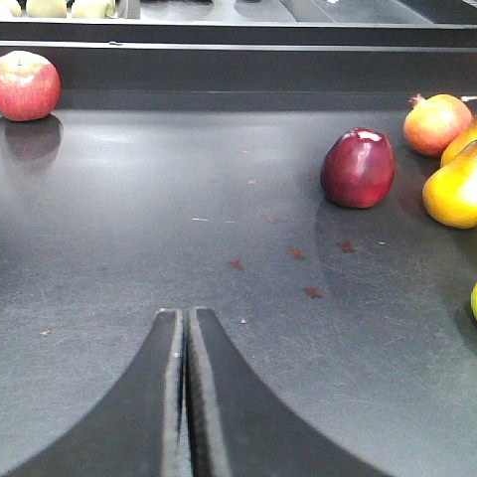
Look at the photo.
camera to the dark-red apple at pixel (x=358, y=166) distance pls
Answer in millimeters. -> 522
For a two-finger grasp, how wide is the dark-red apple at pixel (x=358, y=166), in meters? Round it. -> 0.07
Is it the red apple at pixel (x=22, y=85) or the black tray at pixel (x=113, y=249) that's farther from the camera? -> red apple
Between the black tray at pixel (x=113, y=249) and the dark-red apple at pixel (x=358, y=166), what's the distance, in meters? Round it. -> 0.27
